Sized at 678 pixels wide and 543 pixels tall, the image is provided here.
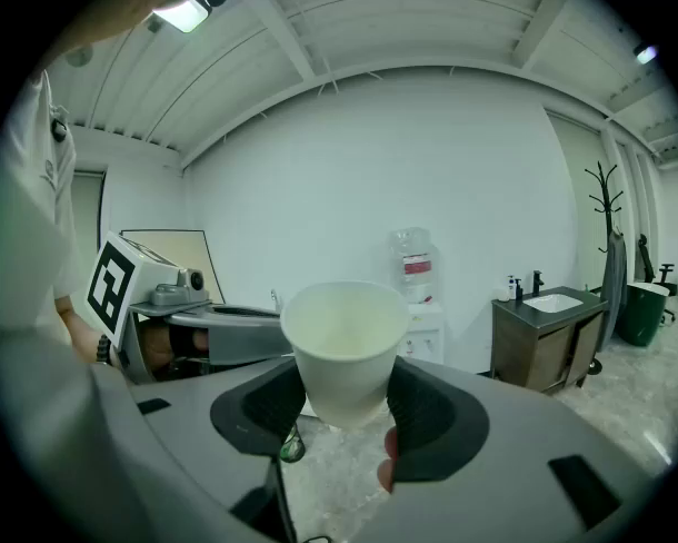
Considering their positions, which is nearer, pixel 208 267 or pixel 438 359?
pixel 438 359

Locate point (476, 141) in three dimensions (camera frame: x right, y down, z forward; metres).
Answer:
(0.973, -0.934, 0.807)

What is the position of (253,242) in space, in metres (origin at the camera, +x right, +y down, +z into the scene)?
(-0.755, -0.261, 1.395)

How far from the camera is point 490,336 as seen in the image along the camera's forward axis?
3.219 feet

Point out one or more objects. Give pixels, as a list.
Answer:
- cup (345, 343)

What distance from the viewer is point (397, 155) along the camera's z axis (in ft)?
3.242

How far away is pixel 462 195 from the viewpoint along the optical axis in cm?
91.1

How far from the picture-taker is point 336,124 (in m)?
1.063

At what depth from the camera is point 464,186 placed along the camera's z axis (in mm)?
898

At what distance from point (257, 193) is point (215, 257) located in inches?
33.80

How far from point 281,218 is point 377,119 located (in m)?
1.067

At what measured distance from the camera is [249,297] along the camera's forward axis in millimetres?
1494

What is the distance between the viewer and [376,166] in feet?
3.410

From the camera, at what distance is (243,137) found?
1310mm

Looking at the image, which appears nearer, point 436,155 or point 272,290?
point 436,155

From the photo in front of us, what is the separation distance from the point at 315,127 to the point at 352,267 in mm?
1177

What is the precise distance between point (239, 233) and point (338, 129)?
1.234 meters
